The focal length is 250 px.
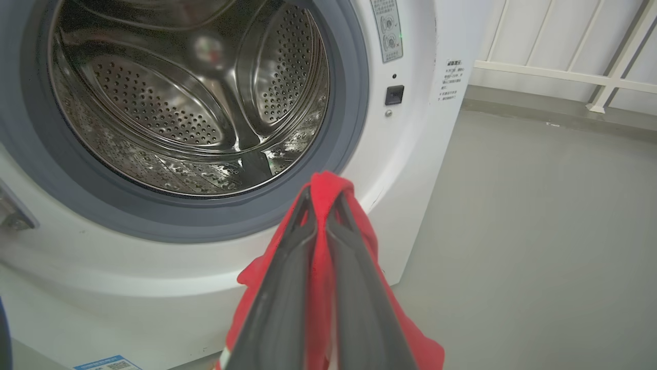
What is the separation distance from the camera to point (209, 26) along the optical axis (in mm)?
523

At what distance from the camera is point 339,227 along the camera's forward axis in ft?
0.27

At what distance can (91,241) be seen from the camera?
0.28 m

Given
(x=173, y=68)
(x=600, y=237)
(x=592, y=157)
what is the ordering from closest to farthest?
(x=173, y=68) < (x=600, y=237) < (x=592, y=157)

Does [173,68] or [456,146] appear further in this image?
[456,146]

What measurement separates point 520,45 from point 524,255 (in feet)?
4.86

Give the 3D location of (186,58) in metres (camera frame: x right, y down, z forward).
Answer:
(-0.300, -0.259, 0.537)

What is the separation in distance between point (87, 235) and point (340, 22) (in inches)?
13.77

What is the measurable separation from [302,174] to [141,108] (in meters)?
0.46

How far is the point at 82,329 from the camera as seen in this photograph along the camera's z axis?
0.32 m

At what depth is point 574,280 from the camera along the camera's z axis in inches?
24.25

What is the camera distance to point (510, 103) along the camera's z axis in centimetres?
149.2

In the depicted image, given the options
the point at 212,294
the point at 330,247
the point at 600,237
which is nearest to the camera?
the point at 330,247

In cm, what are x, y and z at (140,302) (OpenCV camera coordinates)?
(-24.6, 16.4, 33.0)

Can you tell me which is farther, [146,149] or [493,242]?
[493,242]

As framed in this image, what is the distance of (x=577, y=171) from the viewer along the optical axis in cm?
97.8

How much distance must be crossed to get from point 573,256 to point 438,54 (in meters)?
0.77

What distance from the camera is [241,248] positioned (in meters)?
0.37

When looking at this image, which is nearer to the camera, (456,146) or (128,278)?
(128,278)

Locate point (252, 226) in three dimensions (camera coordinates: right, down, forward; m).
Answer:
(-0.101, 0.066, 0.350)

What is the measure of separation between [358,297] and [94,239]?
1.142ft

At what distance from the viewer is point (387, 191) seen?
1.239 feet

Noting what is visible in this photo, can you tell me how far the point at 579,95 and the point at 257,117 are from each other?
214.7 cm
